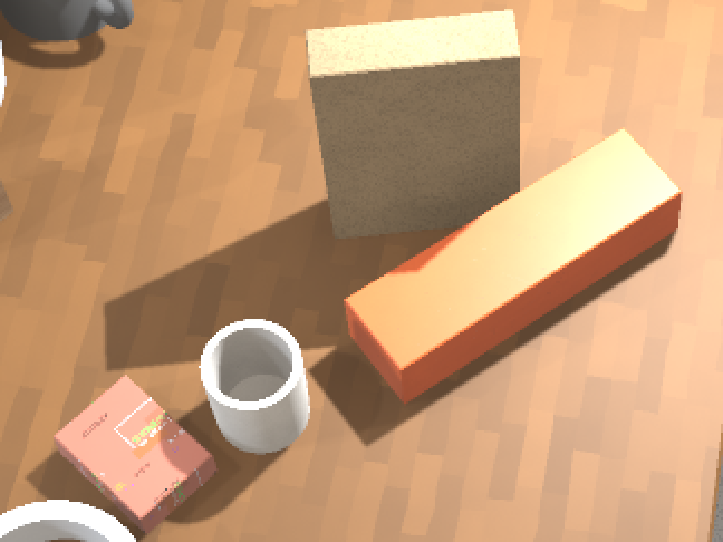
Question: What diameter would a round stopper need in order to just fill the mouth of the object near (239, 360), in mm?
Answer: 40 mm.

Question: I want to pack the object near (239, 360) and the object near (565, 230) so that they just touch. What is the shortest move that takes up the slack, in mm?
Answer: 34 mm.

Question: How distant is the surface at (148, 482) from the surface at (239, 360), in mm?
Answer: 76 mm.

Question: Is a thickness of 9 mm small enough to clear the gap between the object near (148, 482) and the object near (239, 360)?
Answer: Yes.

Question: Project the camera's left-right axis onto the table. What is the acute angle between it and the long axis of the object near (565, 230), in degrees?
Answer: 34°.

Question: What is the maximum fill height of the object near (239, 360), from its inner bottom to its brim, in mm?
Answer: 47 mm.

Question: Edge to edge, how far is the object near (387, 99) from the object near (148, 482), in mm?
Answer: 131 mm.

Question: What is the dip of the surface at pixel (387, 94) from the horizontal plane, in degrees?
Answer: 90°.

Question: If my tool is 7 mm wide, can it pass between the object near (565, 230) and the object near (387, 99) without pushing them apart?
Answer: No.

